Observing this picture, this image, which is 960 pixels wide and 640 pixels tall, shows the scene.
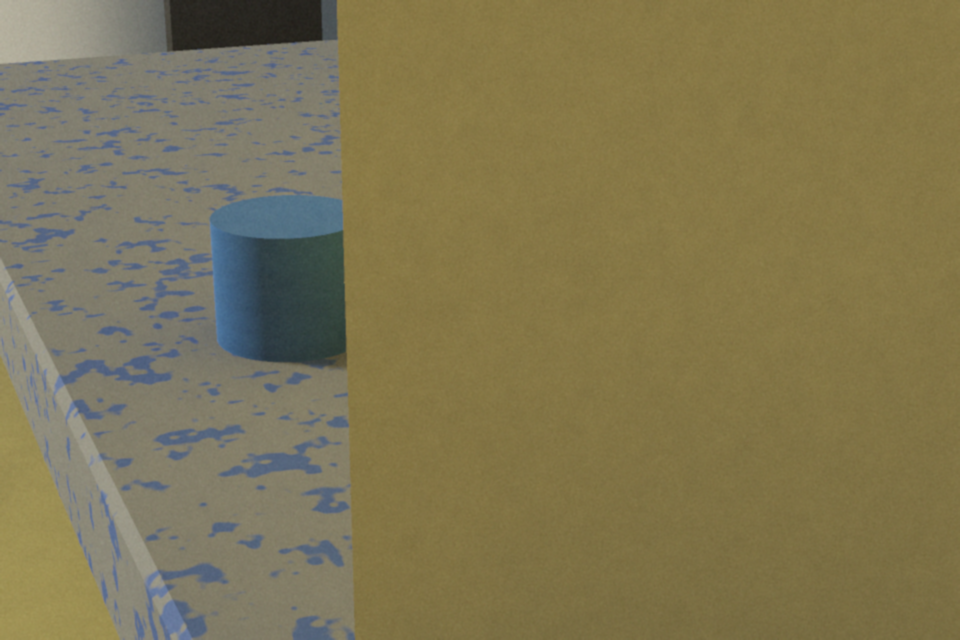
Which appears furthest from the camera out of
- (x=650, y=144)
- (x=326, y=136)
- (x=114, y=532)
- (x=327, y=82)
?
(x=327, y=82)

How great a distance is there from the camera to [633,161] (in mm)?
154

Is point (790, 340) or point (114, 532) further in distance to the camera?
point (114, 532)

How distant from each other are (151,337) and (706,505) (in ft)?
0.560

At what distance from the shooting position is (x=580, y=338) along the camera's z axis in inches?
6.36

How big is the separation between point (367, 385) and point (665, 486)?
3.6 cm

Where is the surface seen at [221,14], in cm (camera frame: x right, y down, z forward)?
(-50.8, -60.1, 286.3)

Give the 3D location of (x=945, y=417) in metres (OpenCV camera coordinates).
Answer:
(0.051, 0.011, 0.158)

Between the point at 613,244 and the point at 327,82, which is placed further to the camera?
the point at 327,82

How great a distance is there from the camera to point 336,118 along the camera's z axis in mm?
501

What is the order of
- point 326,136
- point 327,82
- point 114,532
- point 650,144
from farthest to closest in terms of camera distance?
1. point 327,82
2. point 326,136
3. point 114,532
4. point 650,144

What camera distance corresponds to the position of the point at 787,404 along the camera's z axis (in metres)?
0.160

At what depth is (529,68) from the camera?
0.152 metres

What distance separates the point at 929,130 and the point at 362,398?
69mm

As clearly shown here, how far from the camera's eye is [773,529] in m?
0.166

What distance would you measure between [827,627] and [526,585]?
0.116ft

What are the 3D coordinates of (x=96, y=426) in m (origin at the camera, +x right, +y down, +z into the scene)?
(-0.070, 0.019, 0.265)

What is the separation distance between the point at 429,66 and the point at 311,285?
141 millimetres

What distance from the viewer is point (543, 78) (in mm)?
152

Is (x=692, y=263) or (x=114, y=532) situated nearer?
(x=692, y=263)

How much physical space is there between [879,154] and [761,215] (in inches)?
0.53

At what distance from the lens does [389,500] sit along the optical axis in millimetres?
172

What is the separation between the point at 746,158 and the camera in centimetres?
15.2
